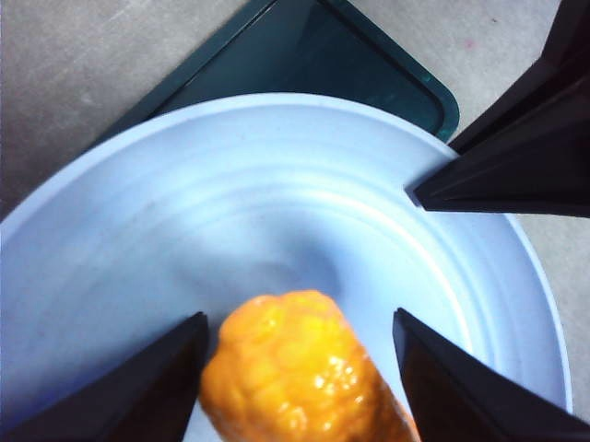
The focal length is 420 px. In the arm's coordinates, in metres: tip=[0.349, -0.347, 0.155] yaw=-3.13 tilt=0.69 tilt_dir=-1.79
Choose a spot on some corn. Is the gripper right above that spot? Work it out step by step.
Corn: pixel (295, 369)
Where the gripper would land: (305, 321)
Offset right in the picture ≈ -0.007 m
Offset up in the picture ≈ -0.013 m
Picture right, in the arm's axes = (cos(yaw), sin(yaw)) = (cos(-3.13), sin(-3.13)) = (-1.000, -0.012)
Picture up, in the arm's axes = (-sin(yaw), cos(yaw)) = (0.012, -1.000)
Move = offset right × picture right + offset up × picture up = -0.007 × (-1.000, -0.012) + (-0.013) × (0.012, -1.000) = (0.007, 0.013) m
New position = tip + move = (0.349, -0.347) + (0.007, 0.013) = (0.356, -0.334) m
Length of the move = √(0.007² + 0.013²) = 0.015 m
Lined up (within 0.02 m)? 0.015 < 0.02, so yes
